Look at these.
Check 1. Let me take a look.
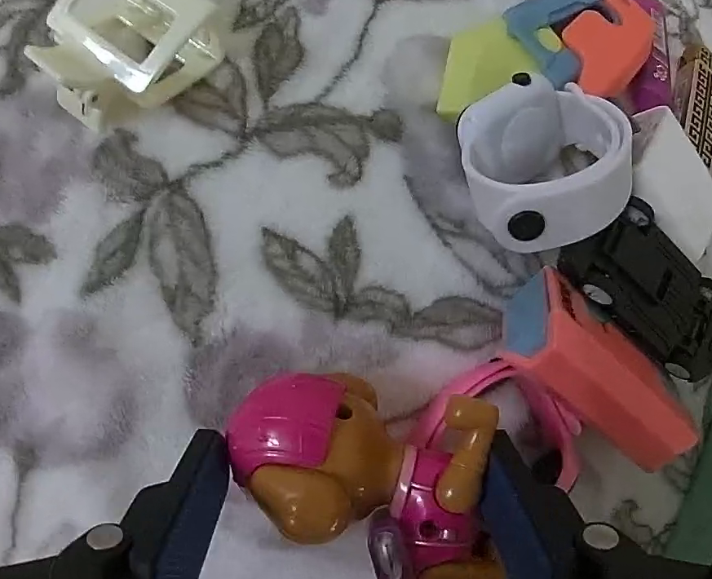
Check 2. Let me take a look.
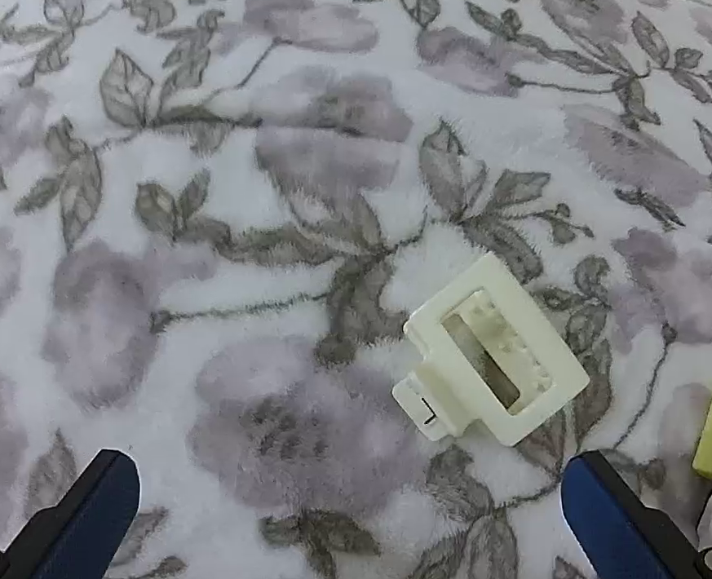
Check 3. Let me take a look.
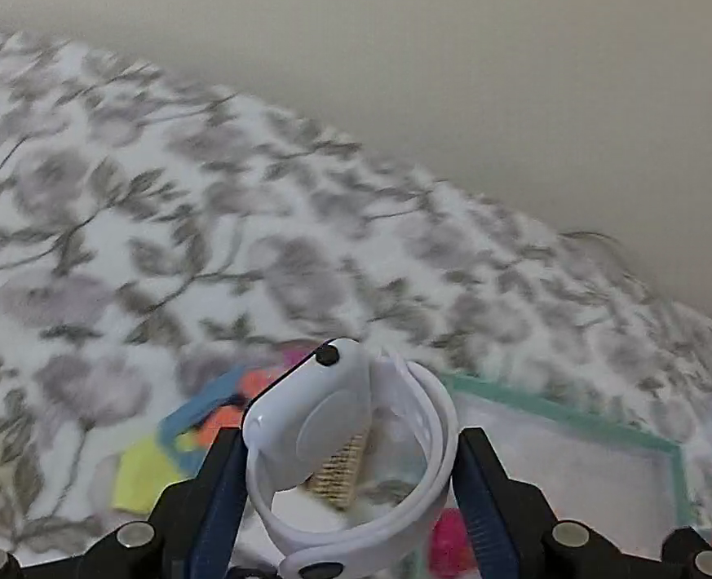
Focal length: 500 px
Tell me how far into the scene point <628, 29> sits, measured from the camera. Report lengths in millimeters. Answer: Point <628, 29> appears at a camera distance of 384 mm.
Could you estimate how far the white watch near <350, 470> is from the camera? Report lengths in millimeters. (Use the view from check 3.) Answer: The distance between the lens and the white watch near <350, 470> is 266 mm.
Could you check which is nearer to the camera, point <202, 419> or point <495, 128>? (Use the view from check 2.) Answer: From the camera's viewpoint, the closer of point <202, 419> and point <495, 128> is point <202, 419>.
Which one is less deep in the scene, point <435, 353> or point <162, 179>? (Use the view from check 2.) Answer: Point <435, 353> and point <162, 179> differ in depth, and the closer of them is point <435, 353>.
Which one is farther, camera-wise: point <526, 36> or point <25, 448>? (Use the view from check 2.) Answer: Out of point <526, 36> and point <25, 448>, the one further from the camera is point <526, 36>.
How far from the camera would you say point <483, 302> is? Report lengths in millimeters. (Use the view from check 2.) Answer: The camera sees point <483, 302> at a depth of 176 mm.
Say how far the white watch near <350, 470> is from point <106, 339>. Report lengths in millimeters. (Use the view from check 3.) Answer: The Euclidean distance from the white watch near <350, 470> to point <106, 339> measures 163 mm.
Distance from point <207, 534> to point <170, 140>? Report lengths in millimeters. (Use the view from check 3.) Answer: A straight line from point <170, 140> to point <207, 534> would be 389 mm long.
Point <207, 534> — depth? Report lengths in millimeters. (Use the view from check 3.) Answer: Looking through the camera, point <207, 534> is about 76 mm away.
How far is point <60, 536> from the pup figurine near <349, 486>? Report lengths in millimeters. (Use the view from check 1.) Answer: In the real scene, point <60, 536> and the pup figurine near <349, 486> are separated by 94 mm, point to point.
